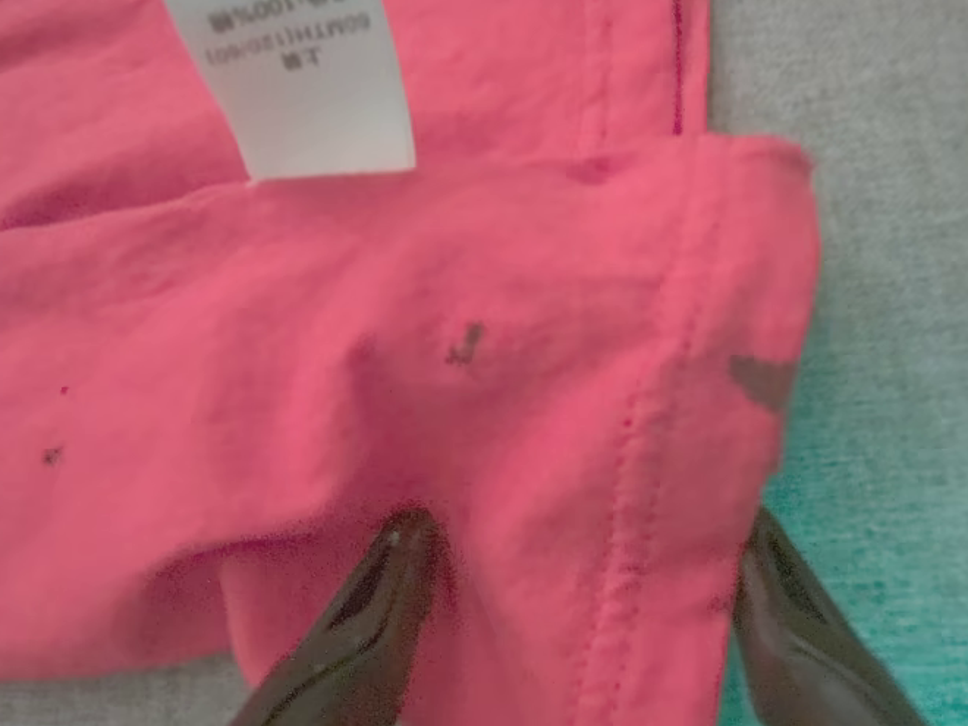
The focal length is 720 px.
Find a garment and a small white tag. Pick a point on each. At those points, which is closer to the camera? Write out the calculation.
Garment: pixel (55, 379), depth ≈ 11.7 cm
Small white tag: pixel (276, 8), depth ≈ 9.0 cm
Compare the depths: 9.0 < 11.7
Closer to the camera: small white tag
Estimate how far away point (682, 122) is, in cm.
12.0
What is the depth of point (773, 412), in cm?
9.1
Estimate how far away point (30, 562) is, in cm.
11.0
